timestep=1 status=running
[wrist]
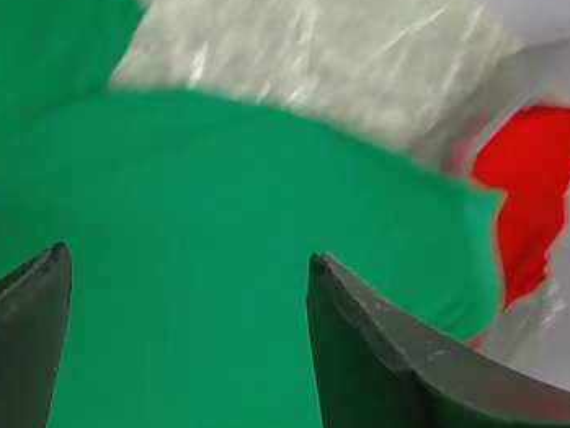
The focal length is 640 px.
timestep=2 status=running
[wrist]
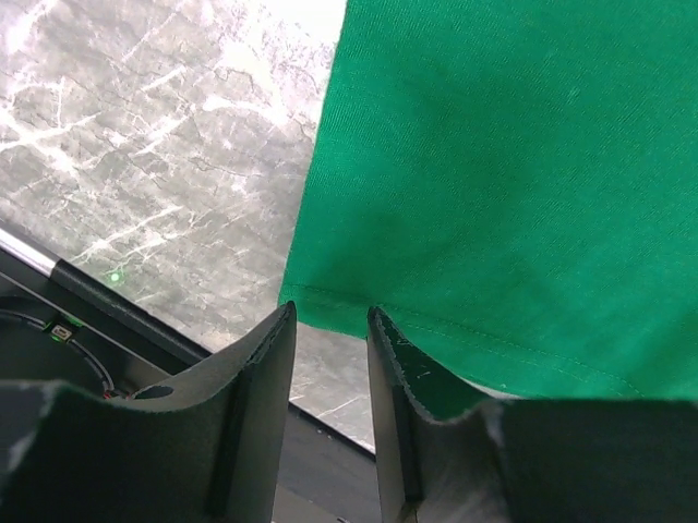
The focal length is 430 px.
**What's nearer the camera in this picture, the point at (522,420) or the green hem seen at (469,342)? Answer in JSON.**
{"result": "point at (522,420)"}

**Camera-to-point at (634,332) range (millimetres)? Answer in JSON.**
{"result_mm": 141}

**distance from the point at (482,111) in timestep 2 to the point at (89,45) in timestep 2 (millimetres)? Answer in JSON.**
{"result_mm": 111}

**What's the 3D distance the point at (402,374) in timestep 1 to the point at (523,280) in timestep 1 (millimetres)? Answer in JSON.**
{"result_mm": 730}

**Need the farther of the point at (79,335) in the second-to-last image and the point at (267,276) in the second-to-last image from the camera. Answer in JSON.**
{"result": "point at (267,276) in the second-to-last image"}

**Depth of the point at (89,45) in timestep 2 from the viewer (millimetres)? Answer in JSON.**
{"result_mm": 120}

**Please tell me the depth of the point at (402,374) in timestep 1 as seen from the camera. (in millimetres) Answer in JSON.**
{"result_mm": 82}

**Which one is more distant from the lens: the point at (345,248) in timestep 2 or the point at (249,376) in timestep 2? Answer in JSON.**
{"result": "point at (345,248) in timestep 2"}

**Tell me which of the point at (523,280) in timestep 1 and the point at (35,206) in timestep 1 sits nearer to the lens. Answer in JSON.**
{"result": "point at (35,206) in timestep 1"}

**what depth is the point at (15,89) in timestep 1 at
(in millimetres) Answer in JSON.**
{"result_mm": 320}

